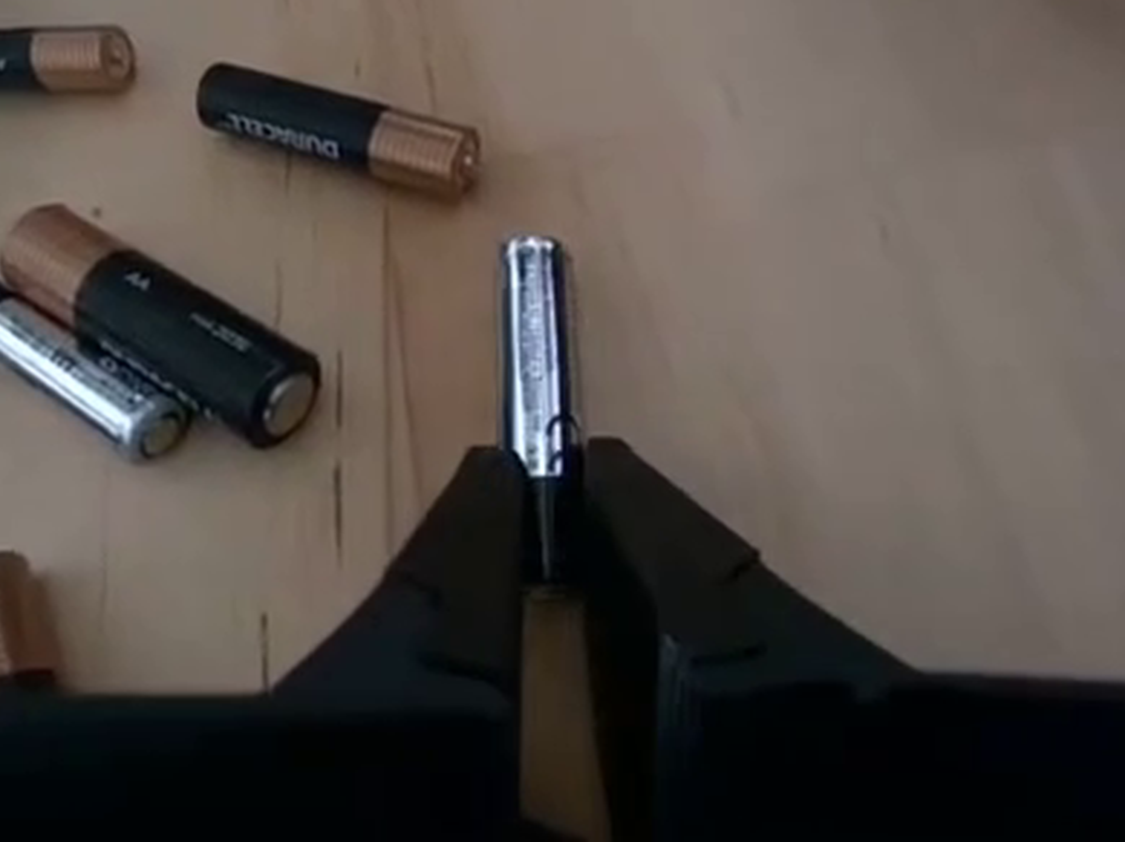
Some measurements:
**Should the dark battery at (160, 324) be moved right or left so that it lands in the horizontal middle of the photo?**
right

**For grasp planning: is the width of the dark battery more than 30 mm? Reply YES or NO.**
NO

